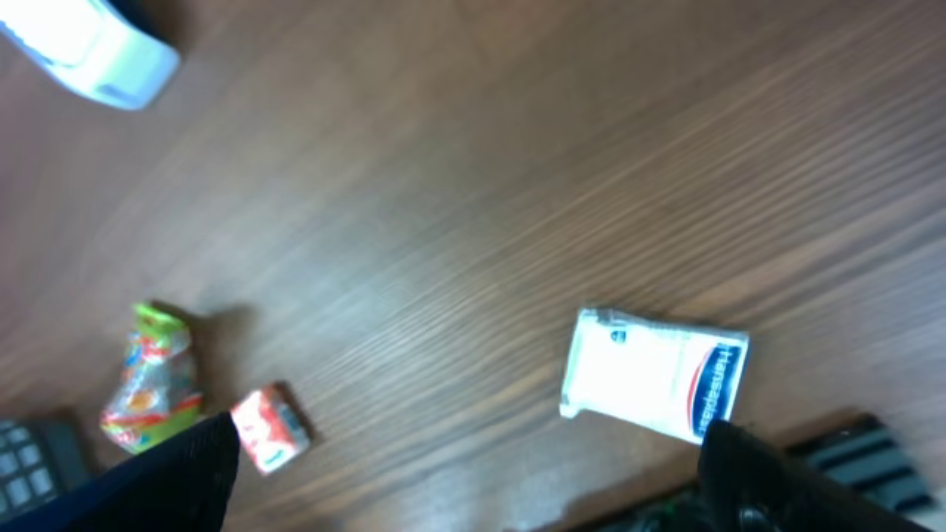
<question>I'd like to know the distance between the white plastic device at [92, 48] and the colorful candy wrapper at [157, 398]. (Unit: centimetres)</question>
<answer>Straight line: 33.1 centimetres.</answer>
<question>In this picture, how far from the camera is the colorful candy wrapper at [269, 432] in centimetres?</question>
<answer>45.4 centimetres.</answer>
